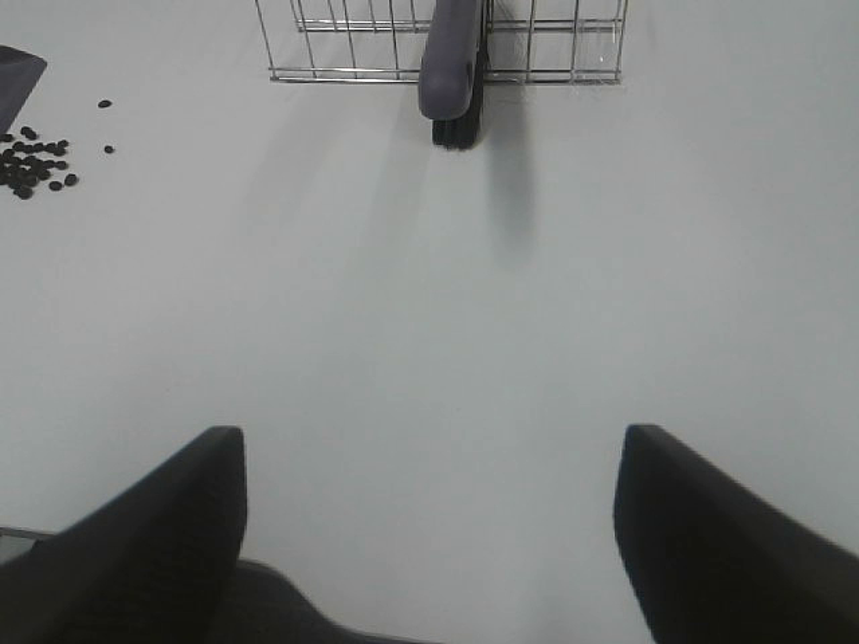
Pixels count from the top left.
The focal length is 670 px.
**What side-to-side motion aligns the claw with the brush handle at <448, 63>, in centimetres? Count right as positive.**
1.5

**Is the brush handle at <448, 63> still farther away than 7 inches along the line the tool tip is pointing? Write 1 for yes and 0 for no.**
1

